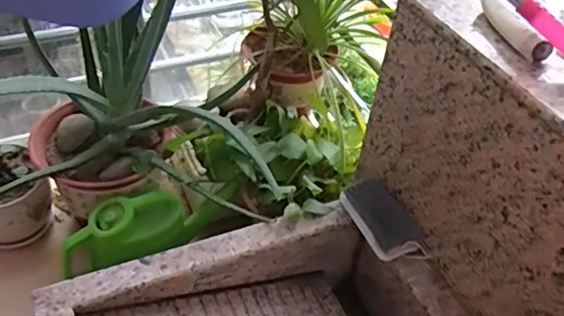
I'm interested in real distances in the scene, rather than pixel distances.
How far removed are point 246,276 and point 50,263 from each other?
416mm

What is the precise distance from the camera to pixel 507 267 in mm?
675

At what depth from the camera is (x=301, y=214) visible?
85.6 cm

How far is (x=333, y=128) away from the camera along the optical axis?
3.406 ft

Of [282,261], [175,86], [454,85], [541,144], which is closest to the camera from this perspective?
[541,144]

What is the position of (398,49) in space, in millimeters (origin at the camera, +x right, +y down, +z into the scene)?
(160, -148, 757)

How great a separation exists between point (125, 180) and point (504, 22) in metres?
0.644

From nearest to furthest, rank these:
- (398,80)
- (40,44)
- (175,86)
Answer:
(398,80)
(40,44)
(175,86)

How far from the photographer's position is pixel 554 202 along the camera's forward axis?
22.94 inches

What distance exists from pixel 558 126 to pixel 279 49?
24.39 inches

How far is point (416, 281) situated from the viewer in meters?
0.790

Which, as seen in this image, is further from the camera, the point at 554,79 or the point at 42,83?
the point at 42,83

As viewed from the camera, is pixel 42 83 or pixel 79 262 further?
pixel 79 262

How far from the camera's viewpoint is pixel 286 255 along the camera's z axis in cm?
86.0

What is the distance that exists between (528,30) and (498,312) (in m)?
0.354

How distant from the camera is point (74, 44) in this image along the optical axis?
1.002 metres

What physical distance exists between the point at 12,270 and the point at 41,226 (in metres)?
0.098

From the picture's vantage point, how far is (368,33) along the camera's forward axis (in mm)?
1032

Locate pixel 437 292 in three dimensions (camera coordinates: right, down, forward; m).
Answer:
(0.220, 0.190, 0.783)

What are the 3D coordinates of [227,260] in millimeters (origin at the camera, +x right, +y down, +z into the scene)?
(-80, 149, 798)

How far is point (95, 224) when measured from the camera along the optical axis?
90.8 centimetres

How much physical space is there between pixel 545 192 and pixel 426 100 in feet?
0.655

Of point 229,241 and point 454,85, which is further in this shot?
point 229,241
